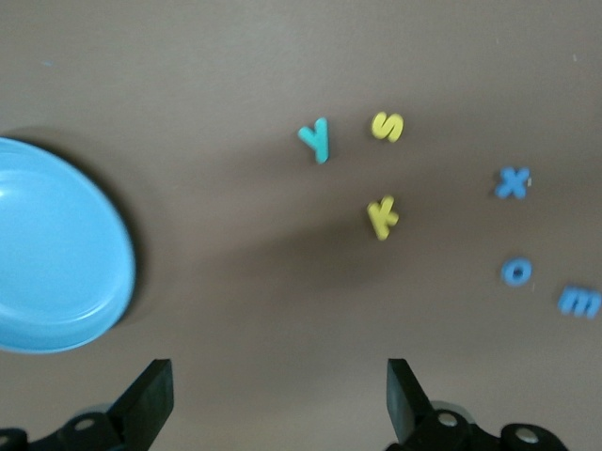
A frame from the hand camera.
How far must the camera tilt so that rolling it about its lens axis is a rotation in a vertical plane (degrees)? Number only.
71

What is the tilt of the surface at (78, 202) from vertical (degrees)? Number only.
74

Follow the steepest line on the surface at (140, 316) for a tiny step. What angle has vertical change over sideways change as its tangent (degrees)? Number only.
0

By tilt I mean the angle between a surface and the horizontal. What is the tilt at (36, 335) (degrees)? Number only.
27

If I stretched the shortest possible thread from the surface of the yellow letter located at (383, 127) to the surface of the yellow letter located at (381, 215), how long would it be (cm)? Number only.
5

